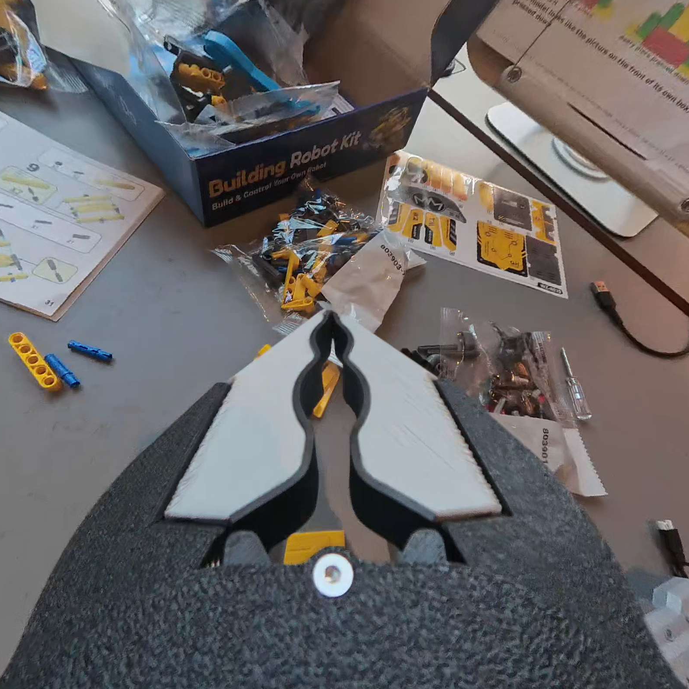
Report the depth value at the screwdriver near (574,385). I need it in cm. 28.1 cm, roughly.
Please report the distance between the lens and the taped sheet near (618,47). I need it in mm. I'd estimate 308 mm.
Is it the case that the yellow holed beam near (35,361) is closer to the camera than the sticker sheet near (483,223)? Yes.
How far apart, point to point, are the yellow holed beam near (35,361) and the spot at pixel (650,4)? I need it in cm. It comes to 51.7 cm.
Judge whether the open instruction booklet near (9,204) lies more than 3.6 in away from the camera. Yes.
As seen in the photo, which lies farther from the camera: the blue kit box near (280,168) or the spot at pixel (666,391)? The spot at pixel (666,391) is the farther one.
